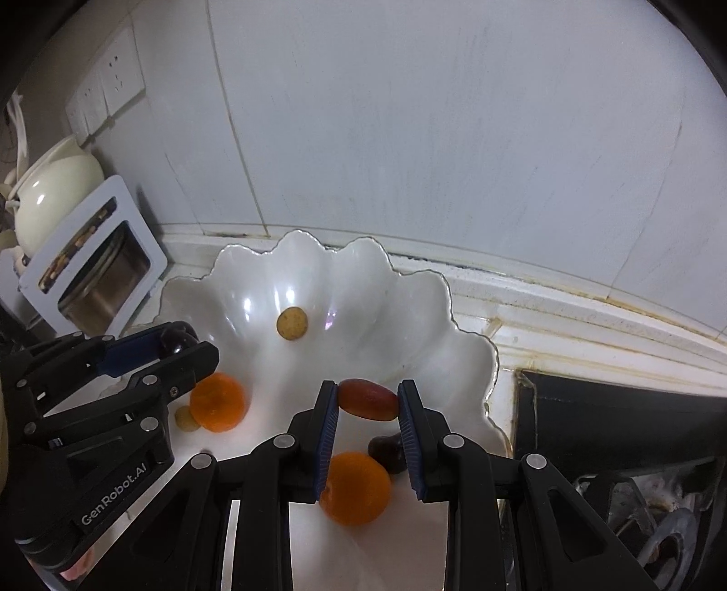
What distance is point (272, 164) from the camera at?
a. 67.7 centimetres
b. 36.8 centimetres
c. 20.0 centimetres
c
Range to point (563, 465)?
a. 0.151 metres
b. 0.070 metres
a
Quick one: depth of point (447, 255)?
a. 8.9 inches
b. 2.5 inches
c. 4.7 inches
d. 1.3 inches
a
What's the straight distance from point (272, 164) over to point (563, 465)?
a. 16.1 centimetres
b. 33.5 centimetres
b
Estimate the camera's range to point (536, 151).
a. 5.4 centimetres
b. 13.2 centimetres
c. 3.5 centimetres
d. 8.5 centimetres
b
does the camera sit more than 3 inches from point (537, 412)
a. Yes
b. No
a
